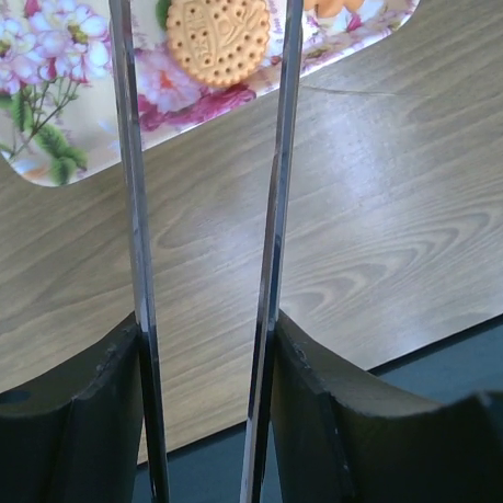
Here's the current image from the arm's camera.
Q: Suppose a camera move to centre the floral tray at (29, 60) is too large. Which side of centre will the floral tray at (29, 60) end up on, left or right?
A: right
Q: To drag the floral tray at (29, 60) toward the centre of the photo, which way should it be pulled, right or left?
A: right
